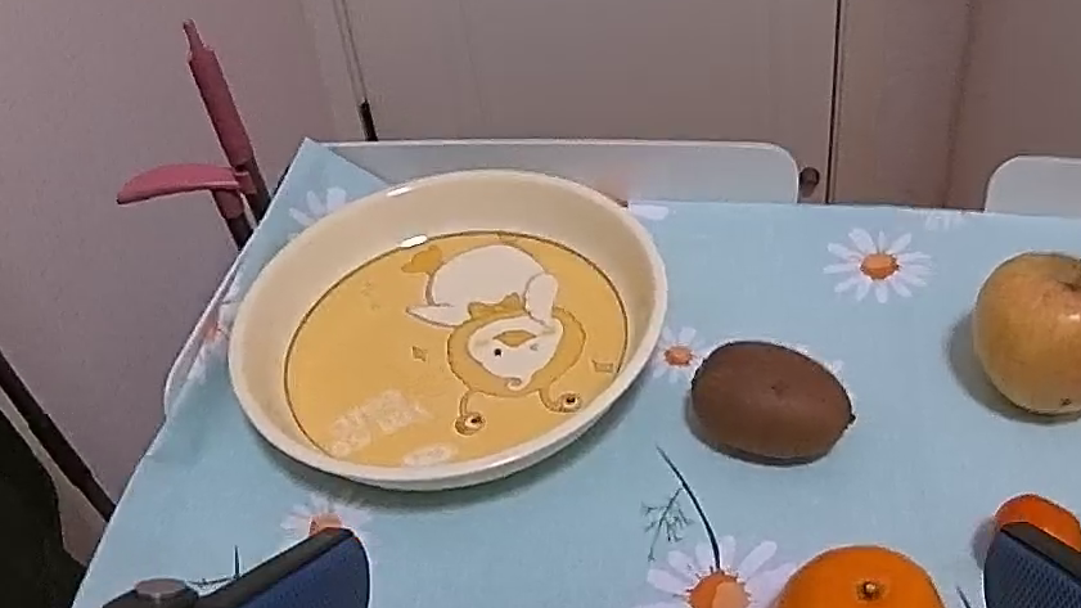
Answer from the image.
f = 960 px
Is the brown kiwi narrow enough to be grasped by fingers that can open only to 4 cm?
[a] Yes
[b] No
[b]
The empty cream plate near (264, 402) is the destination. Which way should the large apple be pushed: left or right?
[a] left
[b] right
[a]
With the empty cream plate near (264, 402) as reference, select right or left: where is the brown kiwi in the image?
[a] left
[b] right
[b]
